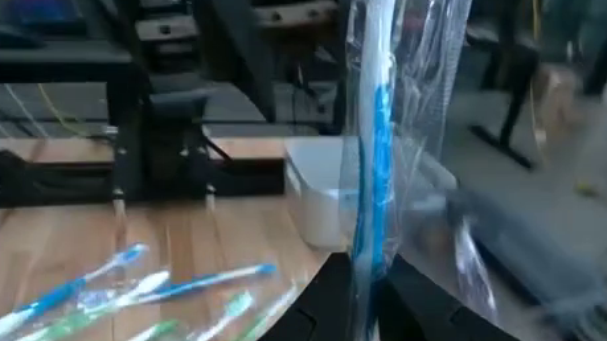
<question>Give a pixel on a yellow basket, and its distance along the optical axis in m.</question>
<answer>I don't see any yellow basket in this image.</answer>
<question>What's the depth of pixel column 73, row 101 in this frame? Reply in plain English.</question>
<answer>Estimated at 2.851 metres.</answer>
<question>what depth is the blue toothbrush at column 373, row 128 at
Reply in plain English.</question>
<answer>Roughly 0.092 metres.</answer>
